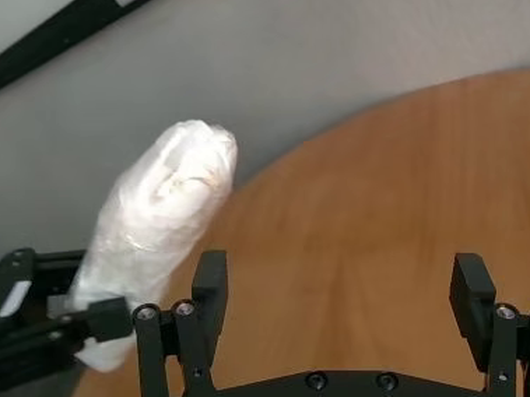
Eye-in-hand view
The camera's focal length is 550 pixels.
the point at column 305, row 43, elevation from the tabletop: 0.102 metres
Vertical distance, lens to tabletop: 0.279 metres
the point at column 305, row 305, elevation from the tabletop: 0.000 metres
